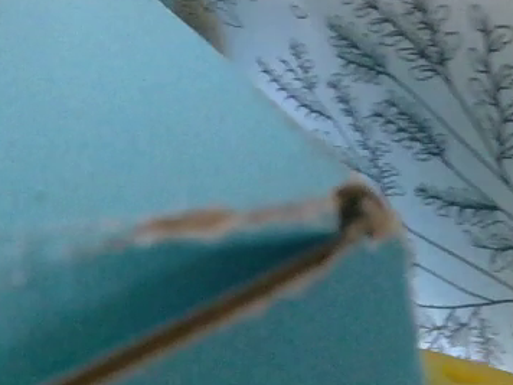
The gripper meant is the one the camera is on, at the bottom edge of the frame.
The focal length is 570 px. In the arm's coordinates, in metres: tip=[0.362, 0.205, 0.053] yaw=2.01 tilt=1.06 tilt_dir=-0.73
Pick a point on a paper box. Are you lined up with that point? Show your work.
Paper box: at (107, 293)
Going straight down, the gripper lands at: (430, 262)
Gap right in the picture ~ 0.005 m (measured in the arm's xy plane; from this camera angle, the point appears left of the landing spot)
Gap up in the picture ~ 0.048 m (measured in the arm's xy plane; from this camera angle, the point appears below the landing spot)
Picture right, in the arm's axes = (cos(yaw), sin(yaw)) = (cos(2.01), sin(2.01)) = (-0.425, 0.905)
Picture up, in the arm's axes = (-sin(yaw), cos(yaw)) = (-0.905, -0.425)
Move = gap right * picture right + gap up * picture up = 0.005 * (-0.425, 0.905) + 0.048 * (-0.905, -0.425) = (-0.046, -0.016) m
Target = tip + move = (0.362, 0.205) + (-0.046, -0.016) = (0.316, 0.189) m
Length of the move = sqrt((-0.046)**2 + (-0.016)**2) = 0.049 m
Lined up (within 0.02 m)? 0.049 >= 0.02, so no
